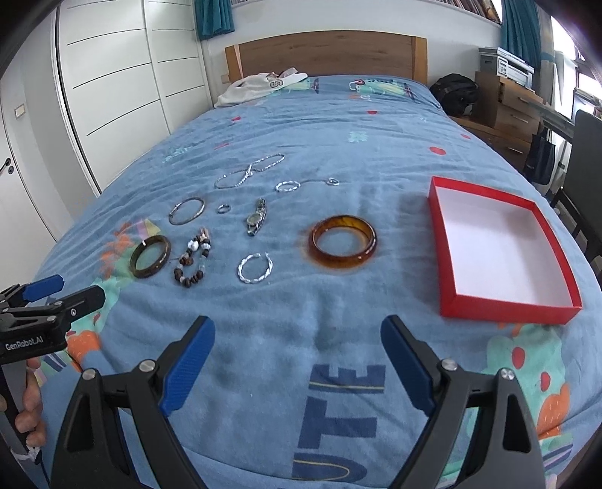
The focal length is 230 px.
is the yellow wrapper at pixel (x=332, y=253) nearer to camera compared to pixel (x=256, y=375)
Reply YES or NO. The camera can't see the yellow wrapper from here.
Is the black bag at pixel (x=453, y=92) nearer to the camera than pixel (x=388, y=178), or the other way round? Pixel (x=388, y=178)
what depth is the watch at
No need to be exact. About 312 millimeters
